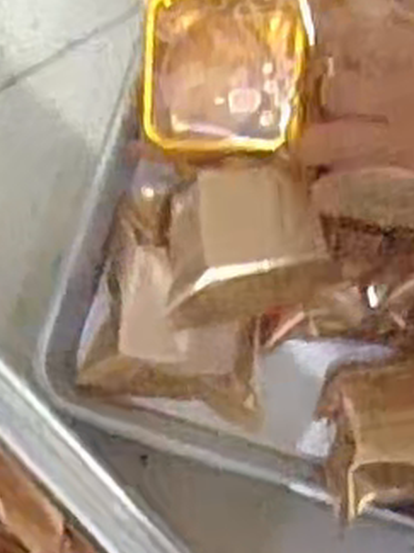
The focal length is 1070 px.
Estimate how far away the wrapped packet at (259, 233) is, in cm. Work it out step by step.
Opposite edges: (249, 159), (249, 320)
Physical size ≈ 8.9 cm
Apparent size = 320 - 159 = 161 px
Distance from the camera = focal length · physical size / apparent size = 1070 · 8.9 / 161 = 59.1 cm
